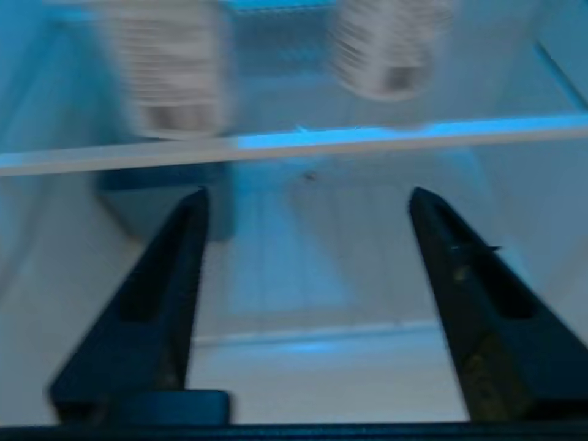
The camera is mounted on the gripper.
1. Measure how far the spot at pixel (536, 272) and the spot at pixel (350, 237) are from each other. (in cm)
12.7
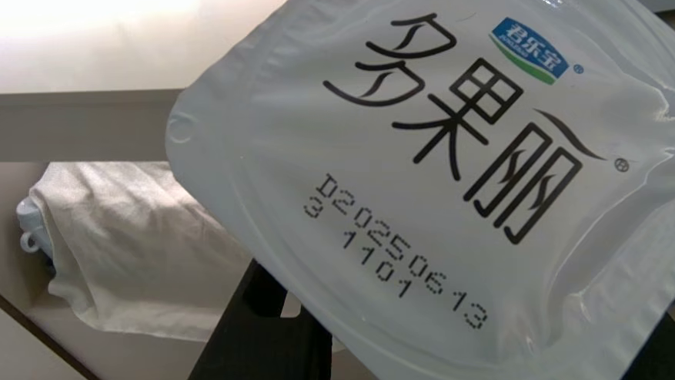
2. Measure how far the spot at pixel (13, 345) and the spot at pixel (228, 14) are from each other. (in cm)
87.3
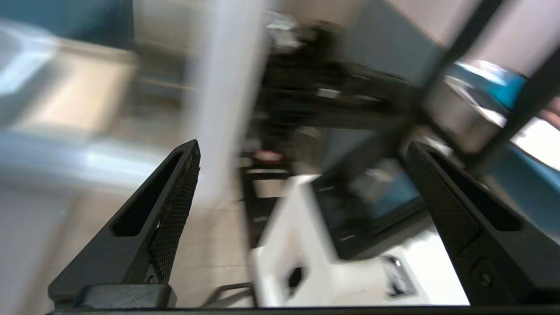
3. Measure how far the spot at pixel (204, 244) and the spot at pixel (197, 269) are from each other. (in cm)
13.0
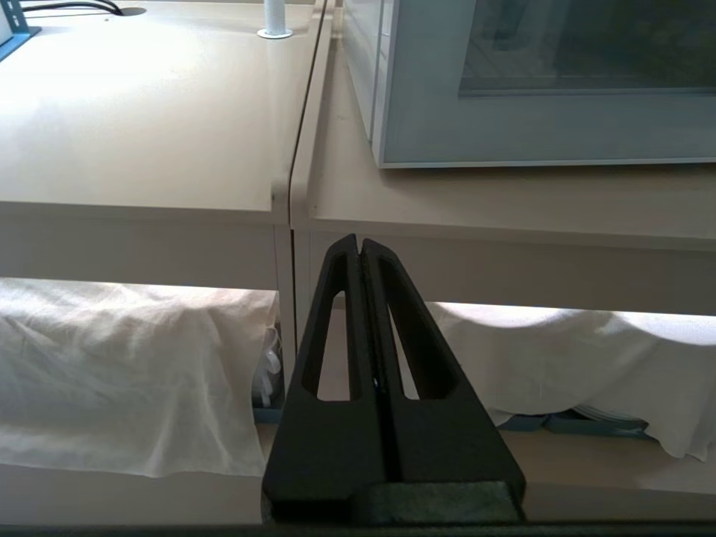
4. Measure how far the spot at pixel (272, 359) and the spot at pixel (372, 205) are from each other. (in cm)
39.1
